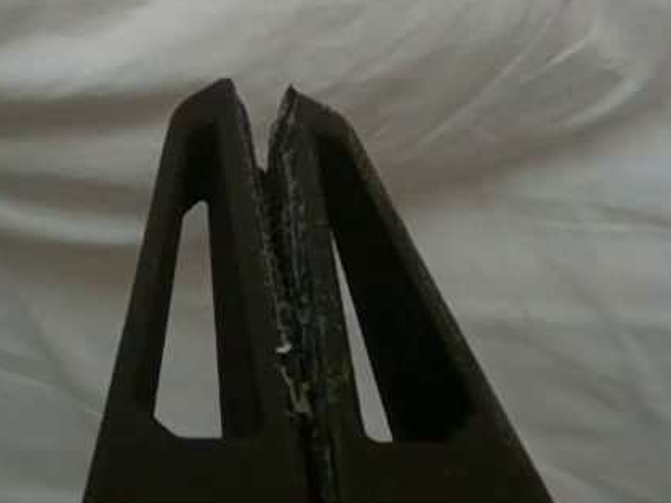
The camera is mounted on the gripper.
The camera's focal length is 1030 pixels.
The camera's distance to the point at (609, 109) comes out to 0.37 m.
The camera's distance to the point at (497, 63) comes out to 0.34 m.
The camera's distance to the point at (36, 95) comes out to 0.28 m.
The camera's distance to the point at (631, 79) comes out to 0.37 m.
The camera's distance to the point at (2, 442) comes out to 0.46 m.
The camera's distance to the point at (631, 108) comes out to 0.40 m.
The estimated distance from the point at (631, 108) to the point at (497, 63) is 0.09 m.
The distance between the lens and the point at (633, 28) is 0.36 m.
